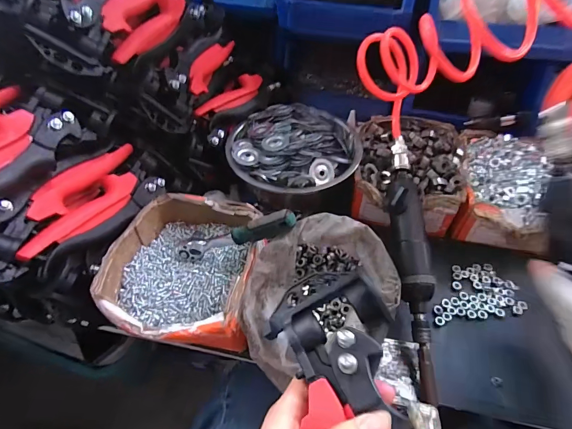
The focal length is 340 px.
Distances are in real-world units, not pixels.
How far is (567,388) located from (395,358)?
0.16 meters

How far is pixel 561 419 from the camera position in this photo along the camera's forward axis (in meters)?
0.31

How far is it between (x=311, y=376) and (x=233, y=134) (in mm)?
361

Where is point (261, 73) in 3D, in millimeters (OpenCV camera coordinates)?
(-39, -225, 537)

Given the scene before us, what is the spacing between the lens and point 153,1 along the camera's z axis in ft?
1.45

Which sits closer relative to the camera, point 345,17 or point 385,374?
point 385,374

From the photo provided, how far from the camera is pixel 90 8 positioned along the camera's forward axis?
382mm

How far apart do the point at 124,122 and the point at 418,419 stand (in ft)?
1.47

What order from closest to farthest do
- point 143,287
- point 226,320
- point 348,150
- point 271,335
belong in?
point 271,335 → point 226,320 → point 143,287 → point 348,150

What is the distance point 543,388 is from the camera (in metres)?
0.33

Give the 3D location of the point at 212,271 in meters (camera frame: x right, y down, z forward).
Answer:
(-0.081, 0.063, 0.386)

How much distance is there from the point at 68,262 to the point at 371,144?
0.38 metres

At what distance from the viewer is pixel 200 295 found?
36.6cm

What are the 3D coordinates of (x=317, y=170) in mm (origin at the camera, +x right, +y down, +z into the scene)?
(41, -56, 430)

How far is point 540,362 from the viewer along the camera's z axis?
33.8cm

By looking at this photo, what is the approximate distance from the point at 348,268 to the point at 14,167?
1.129ft

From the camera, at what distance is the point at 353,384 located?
0.705 feet

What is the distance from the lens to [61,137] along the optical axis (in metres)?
0.36

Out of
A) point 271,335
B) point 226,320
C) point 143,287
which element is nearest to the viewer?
point 271,335

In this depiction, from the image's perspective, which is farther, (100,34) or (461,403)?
(100,34)

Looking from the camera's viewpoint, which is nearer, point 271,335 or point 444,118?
point 271,335

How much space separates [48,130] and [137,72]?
0.13 meters

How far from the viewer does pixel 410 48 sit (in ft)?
1.36
